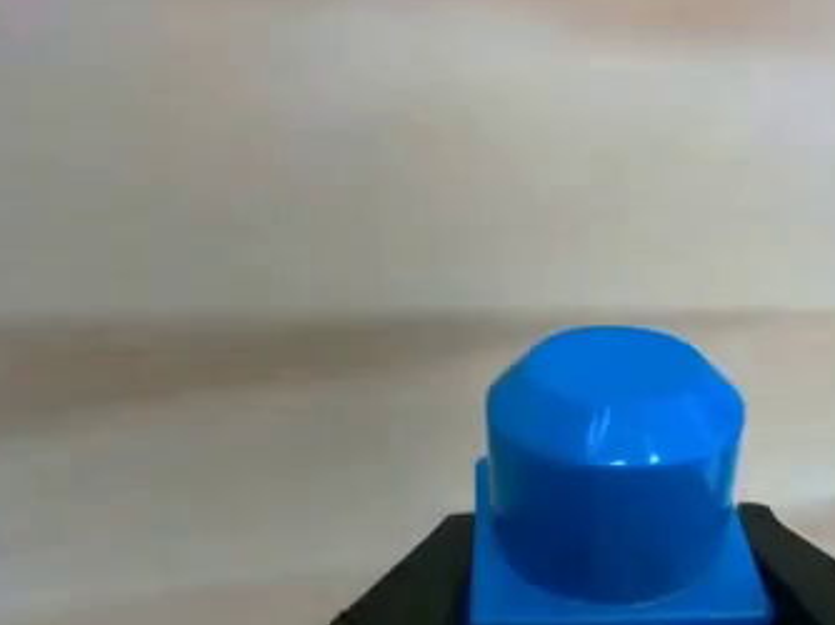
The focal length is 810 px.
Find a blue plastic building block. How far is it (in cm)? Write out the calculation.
Position in the image: (618, 593)
Edge pixels: (473, 586), (761, 586)
Span in pixels = 761 - 473 = 288 px
Real span ~ 2.9 cm
Depth = focal length * real span / span in pixels = 810 * 2.9 / 288 = 8.2 cm
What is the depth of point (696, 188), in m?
0.136
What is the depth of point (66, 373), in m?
0.110
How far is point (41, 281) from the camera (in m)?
0.103
